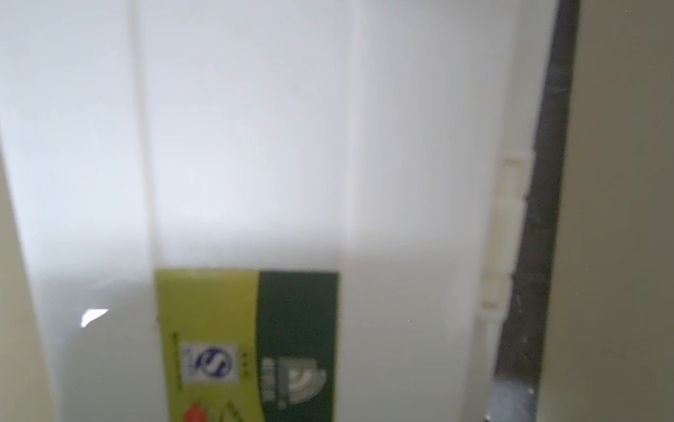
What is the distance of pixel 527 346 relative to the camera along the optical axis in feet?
0.38

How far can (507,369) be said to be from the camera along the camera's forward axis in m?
0.12

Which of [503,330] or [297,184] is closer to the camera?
[297,184]

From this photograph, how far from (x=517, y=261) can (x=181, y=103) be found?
0.358ft

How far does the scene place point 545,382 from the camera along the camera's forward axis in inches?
4.57

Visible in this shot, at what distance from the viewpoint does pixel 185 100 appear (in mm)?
52

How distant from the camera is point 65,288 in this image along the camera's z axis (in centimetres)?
5.4

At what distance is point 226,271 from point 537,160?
102 mm

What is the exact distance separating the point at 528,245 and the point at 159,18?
116 mm

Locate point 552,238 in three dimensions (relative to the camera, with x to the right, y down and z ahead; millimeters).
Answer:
(68, 9, 114)

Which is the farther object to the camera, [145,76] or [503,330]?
[503,330]

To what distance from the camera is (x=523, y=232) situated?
4.49 inches

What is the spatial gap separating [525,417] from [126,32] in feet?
0.49

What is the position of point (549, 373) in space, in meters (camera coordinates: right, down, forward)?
(0.069, 0.050, 0.115)

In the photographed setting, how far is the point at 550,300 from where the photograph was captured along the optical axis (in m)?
0.12

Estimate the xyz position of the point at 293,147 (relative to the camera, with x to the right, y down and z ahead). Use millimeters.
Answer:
(-8, -10, 56)

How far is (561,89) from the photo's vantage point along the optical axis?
0.360 feet

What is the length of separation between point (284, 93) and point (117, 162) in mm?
29

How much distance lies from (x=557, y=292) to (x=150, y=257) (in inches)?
4.67

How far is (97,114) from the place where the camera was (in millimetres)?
50

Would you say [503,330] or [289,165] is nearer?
[289,165]
